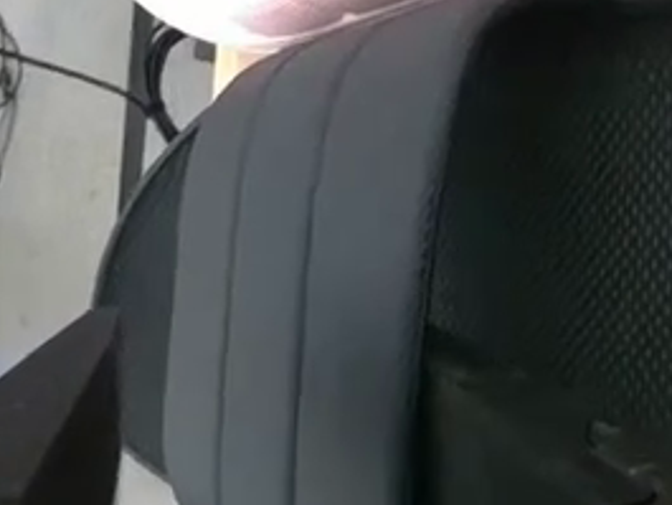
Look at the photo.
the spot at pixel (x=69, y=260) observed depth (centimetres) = 172.5
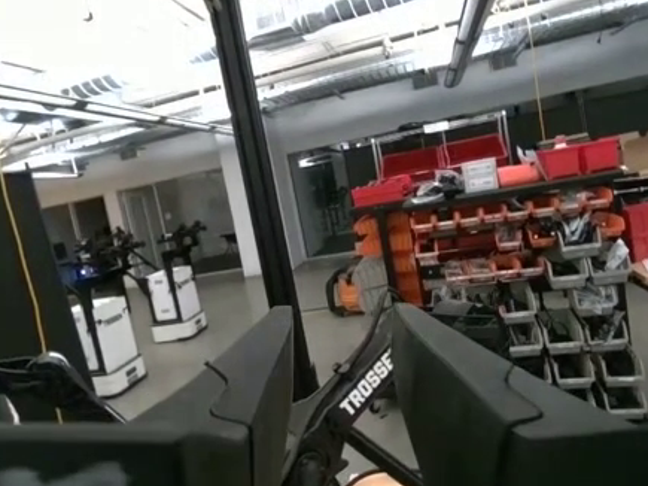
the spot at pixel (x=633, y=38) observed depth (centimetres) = 466.2
